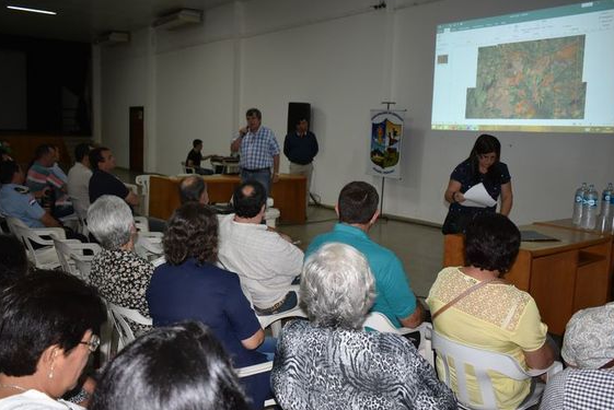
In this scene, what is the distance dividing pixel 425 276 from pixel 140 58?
12.1 metres

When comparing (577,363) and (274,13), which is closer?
(577,363)

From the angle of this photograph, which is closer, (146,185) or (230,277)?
(230,277)

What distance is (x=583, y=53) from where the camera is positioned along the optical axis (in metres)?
5.74

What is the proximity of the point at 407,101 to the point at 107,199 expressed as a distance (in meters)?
6.05

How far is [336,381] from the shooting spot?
1386 mm

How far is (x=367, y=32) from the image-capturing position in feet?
27.4

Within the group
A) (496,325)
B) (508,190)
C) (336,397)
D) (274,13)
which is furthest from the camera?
(274,13)

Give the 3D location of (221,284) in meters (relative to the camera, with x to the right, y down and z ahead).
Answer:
(-0.31, 0.29, 1.91)

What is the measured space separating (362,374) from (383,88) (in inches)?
284

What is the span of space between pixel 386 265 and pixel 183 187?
2007mm

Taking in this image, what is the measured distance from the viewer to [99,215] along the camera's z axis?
250cm

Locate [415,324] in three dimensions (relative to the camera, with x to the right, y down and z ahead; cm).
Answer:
(47, 52, 231)

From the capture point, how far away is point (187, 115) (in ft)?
42.5

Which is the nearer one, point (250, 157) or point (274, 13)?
point (250, 157)

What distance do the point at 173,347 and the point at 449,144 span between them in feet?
22.9

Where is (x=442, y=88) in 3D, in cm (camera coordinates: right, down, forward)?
(187, -161, 727)

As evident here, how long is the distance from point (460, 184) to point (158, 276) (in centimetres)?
247

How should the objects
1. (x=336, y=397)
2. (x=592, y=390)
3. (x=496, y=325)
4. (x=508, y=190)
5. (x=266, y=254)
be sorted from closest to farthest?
(x=592, y=390)
(x=336, y=397)
(x=496, y=325)
(x=266, y=254)
(x=508, y=190)

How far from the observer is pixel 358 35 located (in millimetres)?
8490

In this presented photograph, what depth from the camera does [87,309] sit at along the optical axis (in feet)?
3.81

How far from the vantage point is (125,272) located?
223 cm

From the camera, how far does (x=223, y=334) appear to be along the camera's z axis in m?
1.94
